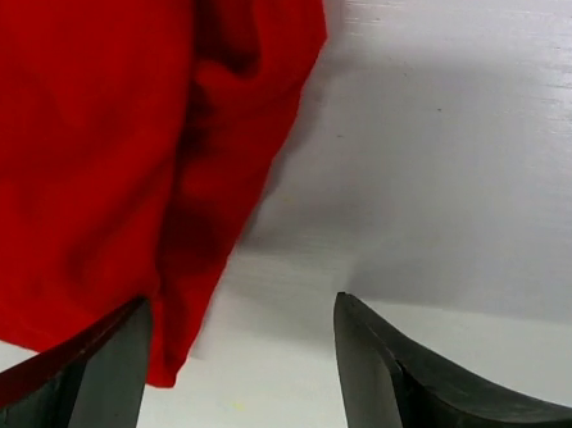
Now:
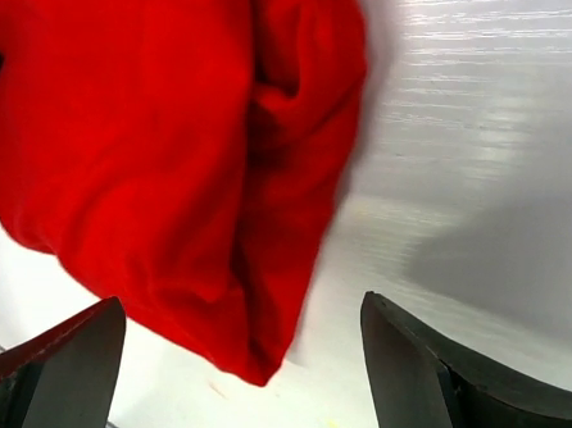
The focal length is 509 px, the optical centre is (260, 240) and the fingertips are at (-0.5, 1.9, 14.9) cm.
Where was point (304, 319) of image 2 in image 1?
[209, 315]
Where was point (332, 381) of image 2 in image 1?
[239, 370]
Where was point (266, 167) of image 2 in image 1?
[190, 154]
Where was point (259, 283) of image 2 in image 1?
[169, 284]
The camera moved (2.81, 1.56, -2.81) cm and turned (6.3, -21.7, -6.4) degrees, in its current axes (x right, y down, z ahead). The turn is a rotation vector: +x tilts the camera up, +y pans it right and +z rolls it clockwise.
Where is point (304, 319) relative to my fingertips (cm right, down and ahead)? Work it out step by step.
Same point in image 1: (209, 315)
Lens distortion: small
Without the rotation = (209, 315) rotated by (-6.3, 21.7, 6.4) degrees = (395, 382)
Disparity in x = 395 − 304 = 91 px
Pixels from centre = 395 − 260 = 135 px
Depth = (focal length × move right − pixels from centre × move ahead) ÷ disparity = (509 × 2.81 − 135 × (-2.81)) ÷ 91 = (1430.29 − (-379.35)) ÷ 91 = 1809.64 ÷ 91 = 19.9 cm
Right of the camera = (x − centre x) × depth ÷ focal length = (304 − 260) × 19.9 ÷ 509 = 1.7 cm
Down from the camera = (y − centre y) × depth ÷ focal length = (319 − 240) × 19.9 ÷ 509 = 3.1 cm
From the fingertips = (right, down, depth) − fingertips = (1.7, 3.1, 19.9) − (-0.5, 1.9, 14.9) = (2.2, 1.2, 5.0) cm
Between the fingers? no
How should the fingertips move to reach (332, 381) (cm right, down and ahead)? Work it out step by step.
Same point in image 1: (239, 370)
Lens distortion: small
Without the rotation = (239, 370) rotated by (-6.3, 21.7, 6.4) degrees = (422, 449)
Disparity in x = 422 − 332 = 90 px
Pixels from centre = 422 − 260 = 162 px
Depth = (focal length × move right − pixels from centre × move ahead) ÷ disparity = (509 × 2.81 − 162 × (-2.81)) ÷ 90 = (1430.29 − (-455.22)) ÷ 90 = 1885.51 ÷ 90 = 21.0 cm
Right of the camera = (x − centre x) × depth ÷ focal length = (332 − 260) × 21.0 ÷ 509 = 3.0 cm
Down from the camera = (y − centre y) × depth ÷ focal length = (381 − 240) × 21.0 ÷ 509 = 5.8 cm
From the fingertips = (right, down, depth) − fingertips = (3.0, 5.8, 21.0) − (-0.5, 1.9, 14.9) = (3.5, 3.9, 6.1) cm
Between the fingers? no
